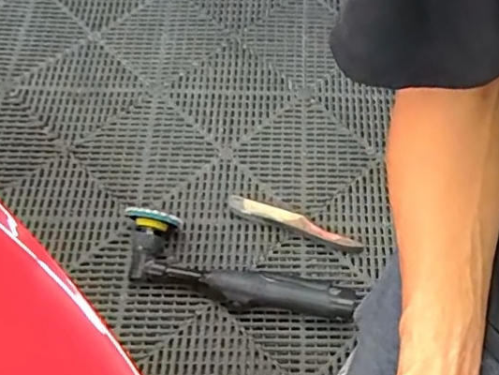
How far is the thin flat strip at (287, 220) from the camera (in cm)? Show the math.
Opposite edges: (227, 201), (361, 246)
True size ~ 23.6 cm
Apparent size = sqrt((361 - 227)**2 + (246 - 201)**2) = 141 px
Focal length ~ 550 px
Depth = focal length * true size / apparent size = 550 * 23.6 / 141 = 92.1 cm
